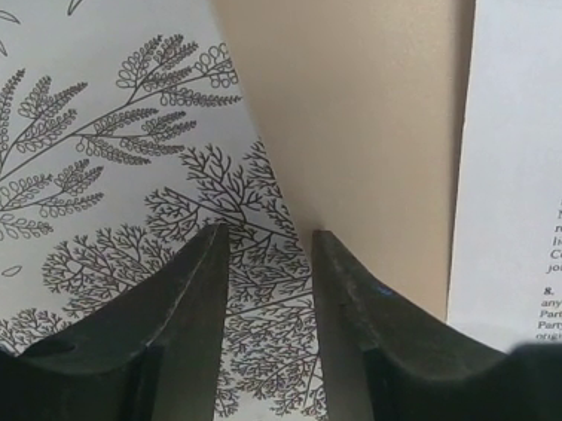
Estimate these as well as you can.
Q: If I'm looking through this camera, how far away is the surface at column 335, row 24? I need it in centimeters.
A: approx. 12.2 cm
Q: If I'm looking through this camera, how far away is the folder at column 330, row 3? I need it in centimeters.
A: approx. 11.9 cm
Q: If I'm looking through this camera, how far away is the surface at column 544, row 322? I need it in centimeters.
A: approx. 16.7 cm
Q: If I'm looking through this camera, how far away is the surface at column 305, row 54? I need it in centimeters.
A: approx. 12.6 cm
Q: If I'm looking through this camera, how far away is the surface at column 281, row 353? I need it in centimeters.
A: approx. 17.6 cm
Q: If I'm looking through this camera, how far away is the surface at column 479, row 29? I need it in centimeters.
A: approx. 12.1 cm
